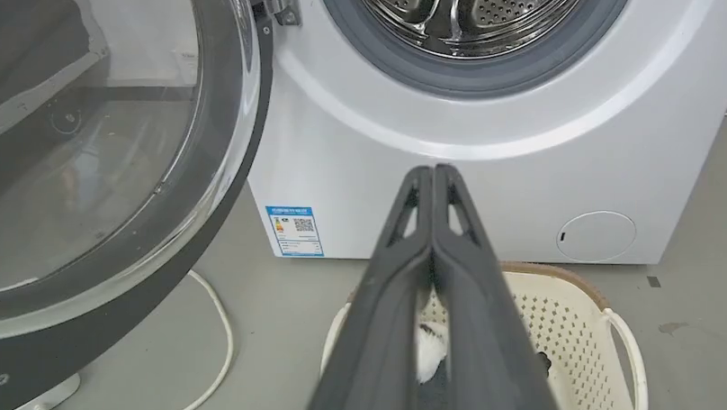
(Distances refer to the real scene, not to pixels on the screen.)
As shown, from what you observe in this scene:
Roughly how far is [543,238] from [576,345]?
0.163m

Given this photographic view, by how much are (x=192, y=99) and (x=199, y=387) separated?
419mm

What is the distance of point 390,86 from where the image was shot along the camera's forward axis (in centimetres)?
52.0

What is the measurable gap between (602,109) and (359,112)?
295 mm

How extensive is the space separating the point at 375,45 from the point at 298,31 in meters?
0.087

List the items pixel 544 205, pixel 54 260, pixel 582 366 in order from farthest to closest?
pixel 544 205
pixel 582 366
pixel 54 260

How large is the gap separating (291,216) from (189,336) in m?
0.223

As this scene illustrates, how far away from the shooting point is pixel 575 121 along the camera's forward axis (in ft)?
1.617

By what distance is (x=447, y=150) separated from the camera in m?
0.550

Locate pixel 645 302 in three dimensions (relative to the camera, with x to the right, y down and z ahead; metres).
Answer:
(0.420, 0.151, 0.616)

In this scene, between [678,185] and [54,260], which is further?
[678,185]

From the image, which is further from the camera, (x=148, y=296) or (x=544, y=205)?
(x=544, y=205)

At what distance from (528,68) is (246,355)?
1.754ft

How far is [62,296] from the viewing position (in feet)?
0.968

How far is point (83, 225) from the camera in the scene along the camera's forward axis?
34.8cm

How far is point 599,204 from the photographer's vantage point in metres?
0.558

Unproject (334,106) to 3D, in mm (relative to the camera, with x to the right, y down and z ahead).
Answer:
(-36, -119, 541)

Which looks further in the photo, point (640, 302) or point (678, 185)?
point (640, 302)

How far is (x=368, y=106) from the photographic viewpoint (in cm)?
54.3

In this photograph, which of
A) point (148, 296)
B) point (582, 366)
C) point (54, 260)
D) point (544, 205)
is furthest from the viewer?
point (544, 205)

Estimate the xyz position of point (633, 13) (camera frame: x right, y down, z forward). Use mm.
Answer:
(281, -199, 401)

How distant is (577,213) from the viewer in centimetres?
57.7

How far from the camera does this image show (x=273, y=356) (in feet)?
2.160
